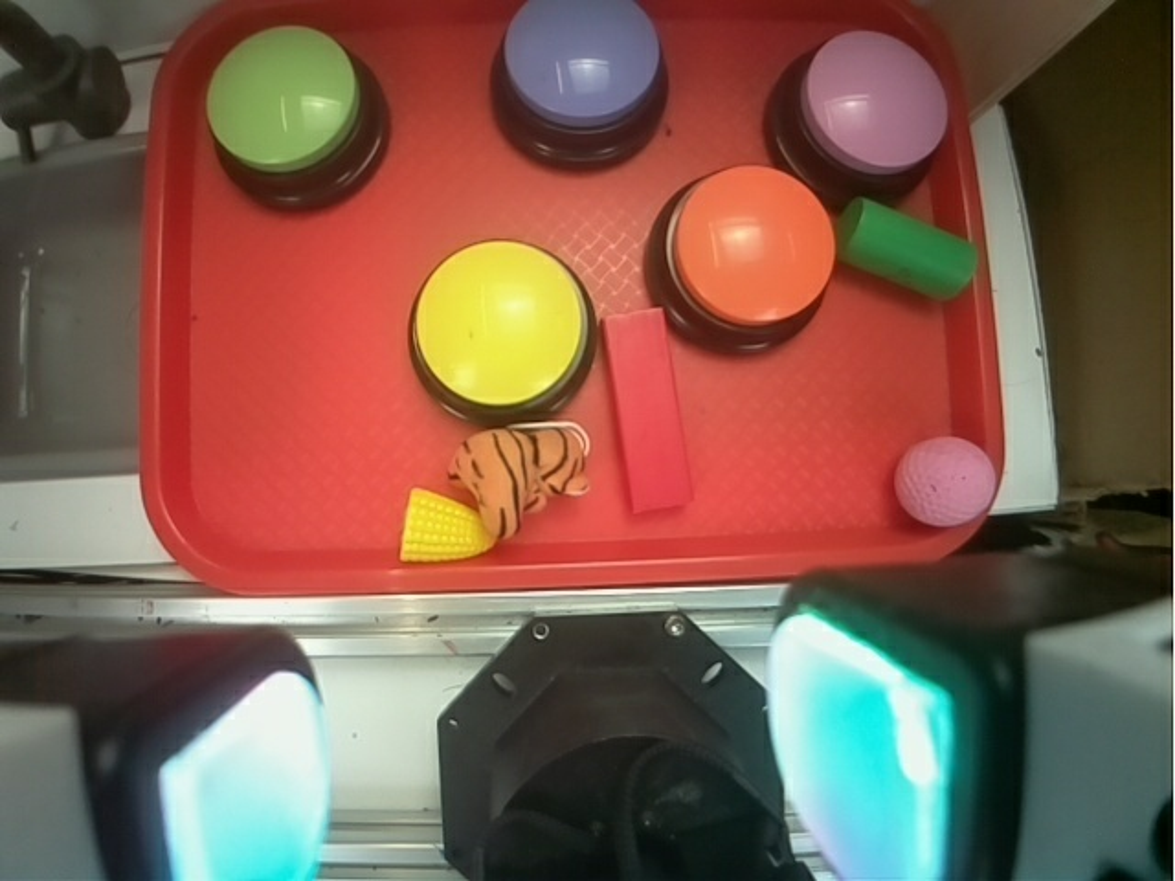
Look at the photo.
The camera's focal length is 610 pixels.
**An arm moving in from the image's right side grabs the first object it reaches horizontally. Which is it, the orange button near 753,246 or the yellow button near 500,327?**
the orange button

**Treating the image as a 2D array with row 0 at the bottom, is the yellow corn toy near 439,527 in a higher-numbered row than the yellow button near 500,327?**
no

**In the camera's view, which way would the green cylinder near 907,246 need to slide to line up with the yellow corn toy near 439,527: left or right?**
left

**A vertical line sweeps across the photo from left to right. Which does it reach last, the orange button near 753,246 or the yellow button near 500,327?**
the orange button

